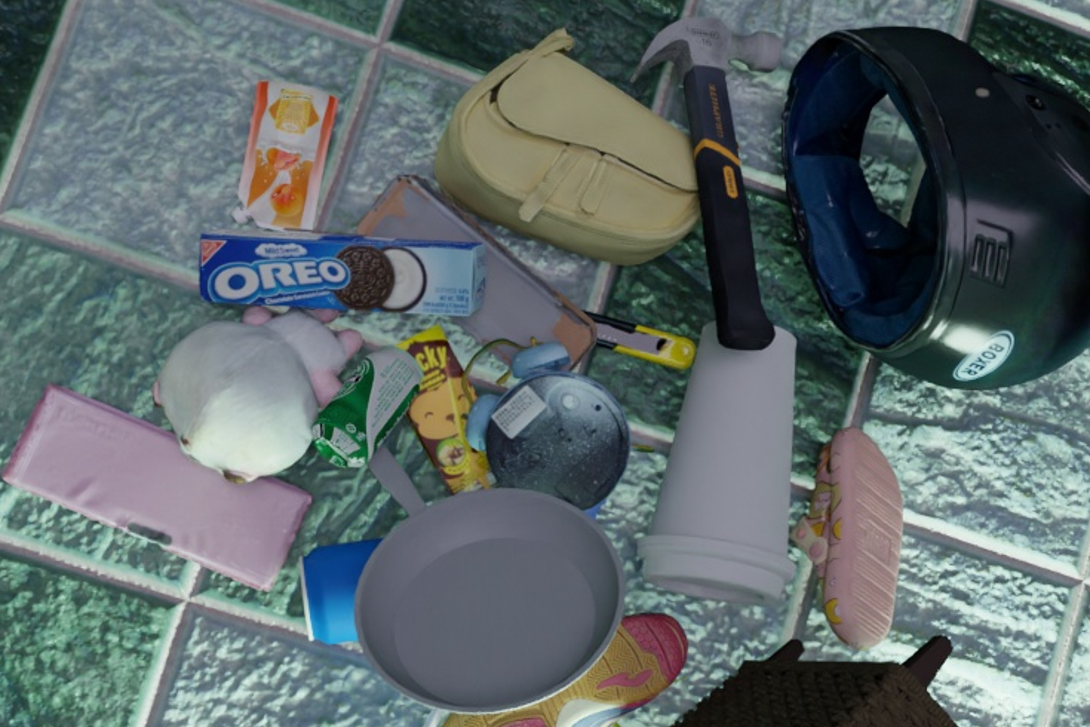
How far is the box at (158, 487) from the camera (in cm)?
110.6
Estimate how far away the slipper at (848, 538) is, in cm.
116.3
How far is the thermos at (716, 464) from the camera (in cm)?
113.9
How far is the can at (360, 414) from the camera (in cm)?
108.6
